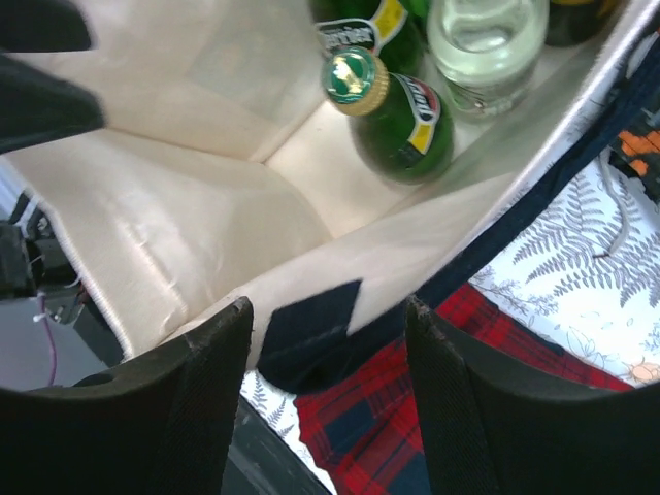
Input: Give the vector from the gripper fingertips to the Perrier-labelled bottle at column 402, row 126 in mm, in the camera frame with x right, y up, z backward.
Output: (41, 88, -72)
